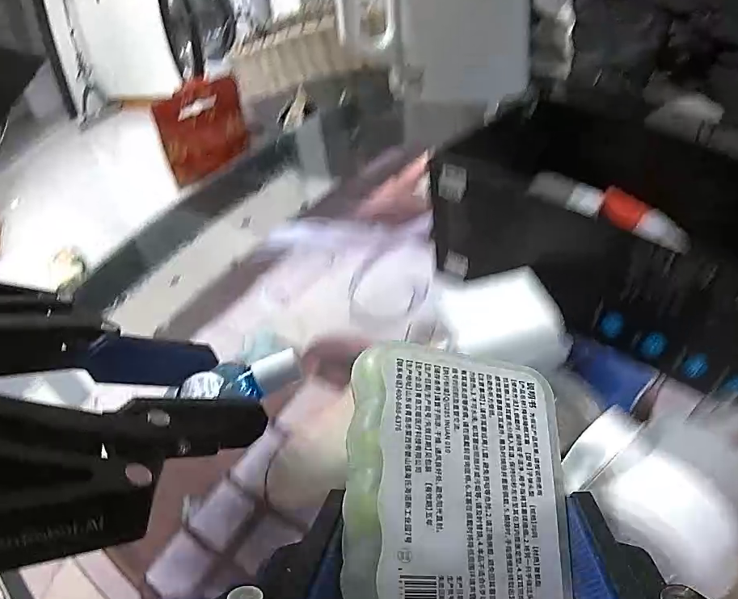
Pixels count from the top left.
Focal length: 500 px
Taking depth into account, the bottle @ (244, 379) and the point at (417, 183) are 8.7 inches apart.
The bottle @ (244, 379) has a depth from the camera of 6.3 inches.
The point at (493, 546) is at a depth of 3.8 inches.
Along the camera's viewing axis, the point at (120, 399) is 9.4 inches out.
